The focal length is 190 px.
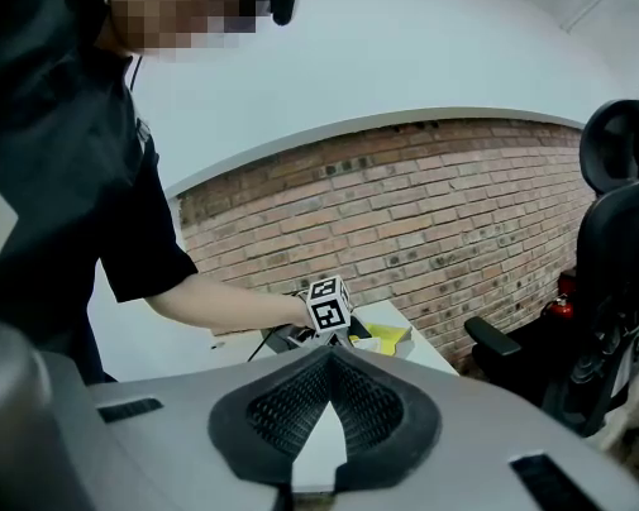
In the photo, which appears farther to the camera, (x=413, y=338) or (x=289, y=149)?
(x=289, y=149)

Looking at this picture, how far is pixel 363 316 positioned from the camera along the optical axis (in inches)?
25.51

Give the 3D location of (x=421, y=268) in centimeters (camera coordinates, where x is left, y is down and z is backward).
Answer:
(-41.9, 5.5, -71.5)

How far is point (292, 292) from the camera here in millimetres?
790

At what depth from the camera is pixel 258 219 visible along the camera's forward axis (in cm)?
77.4

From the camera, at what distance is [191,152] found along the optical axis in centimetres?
63.0

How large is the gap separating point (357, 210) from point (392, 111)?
1.289ft

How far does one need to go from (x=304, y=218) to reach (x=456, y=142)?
76.9 centimetres

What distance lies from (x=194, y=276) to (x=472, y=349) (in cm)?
107.6

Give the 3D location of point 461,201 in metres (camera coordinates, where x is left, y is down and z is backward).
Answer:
(-0.606, -0.236, -0.680)

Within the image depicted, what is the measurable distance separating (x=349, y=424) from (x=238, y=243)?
80.9cm

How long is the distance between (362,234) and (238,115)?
26.20 inches

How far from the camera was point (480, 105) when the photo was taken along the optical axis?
51.0 centimetres

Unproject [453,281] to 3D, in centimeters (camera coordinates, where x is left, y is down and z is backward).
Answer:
(-57.5, 11.2, -70.3)

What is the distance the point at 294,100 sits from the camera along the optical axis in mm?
584

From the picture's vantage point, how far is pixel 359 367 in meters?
0.082

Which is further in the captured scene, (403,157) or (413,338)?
(403,157)

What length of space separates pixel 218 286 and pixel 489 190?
107.7cm

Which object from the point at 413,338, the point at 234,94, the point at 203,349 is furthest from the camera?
the point at 203,349

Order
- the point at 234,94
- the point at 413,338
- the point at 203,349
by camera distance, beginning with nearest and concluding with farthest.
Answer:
the point at 413,338 → the point at 234,94 → the point at 203,349

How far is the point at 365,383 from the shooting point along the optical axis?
75 millimetres

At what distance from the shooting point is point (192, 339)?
731mm
